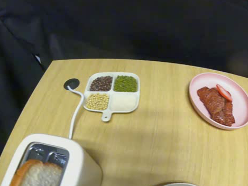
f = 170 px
Please tell me the depth of the bread slice at [34, 184] as seen from the camera.
1. 0.085 meters
2. 0.152 meters
3. 0.488 meters
4. 0.273 meters
2. 0.152 meters
Estimate the camera's range to the divided dish at [112, 91].
1. 3.909 meters
2. 0.500 meters
3. 0.992 meters
4. 1.969 meters
2. 0.500 meters
Depth of the surface at [155, 140] from the viewer?
1. 1.738 meters
2. 0.833 meters
3. 0.399 meters
4. 3.625 meters
3. 0.399 meters
Looking at this photo, what's the depth of the surface at [220, 163]?
1. 0.613 meters
2. 0.344 meters
2. 0.344 meters
Not the pixel distance, the real one: how far is the divided dish at [112, 91] from the bread slice at [34, 184]?
1. 3.498 meters
2. 0.375 meters
3. 1.661 meters
4. 0.789 meters
2. 0.375 meters
